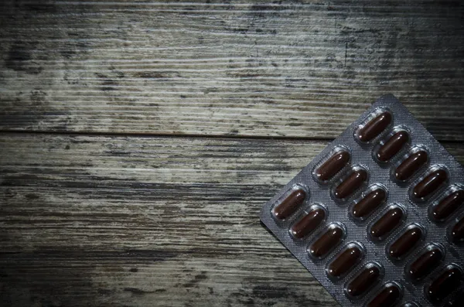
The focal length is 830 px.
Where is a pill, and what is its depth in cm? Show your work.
Pixel: (445, 284)
Edge pixels: (429, 299), (458, 269)
Apparent size = √((458 - 429)² + (299 - 269)²) = 42 px
Actual size ≈ 1.8 cm
Distance from the camera = focal length · actual size / apparent size = 830 · 1.8 / 42 = 35.6 cm
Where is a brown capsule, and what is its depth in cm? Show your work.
Pixel: (411, 165)
Edge pixels: (396, 179), (426, 151)
Apparent size = √((426 - 396)² + (179 - 151)²) = 41 px
Actual size ≈ 1.7 cm
Distance from the camera = focal length · actual size / apparent size = 830 · 1.7 / 41 = 34.4 cm
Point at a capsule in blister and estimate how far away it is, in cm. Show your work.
Pixel: (424, 262)
Edge pixels: (408, 278), (441, 247)
Apparent size = √((441 - 408)² + (278 - 247)²) = 45 px
Actual size ≈ 1.9 cm
Distance from the camera = focal length · actual size / apparent size = 830 · 1.9 / 45 = 35.0 cm
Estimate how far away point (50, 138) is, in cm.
36.2
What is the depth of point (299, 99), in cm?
36.1
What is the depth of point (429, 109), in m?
0.36
